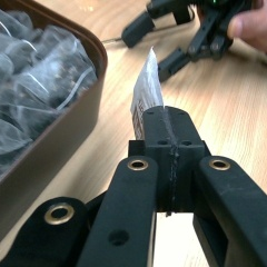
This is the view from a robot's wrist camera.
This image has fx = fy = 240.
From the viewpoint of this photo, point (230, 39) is 24 cm away.
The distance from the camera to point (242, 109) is 27 cm.
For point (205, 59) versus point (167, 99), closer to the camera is point (167, 99).
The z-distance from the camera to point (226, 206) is 6 cm.
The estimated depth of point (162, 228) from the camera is 18 cm.
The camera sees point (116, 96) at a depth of 24 cm.
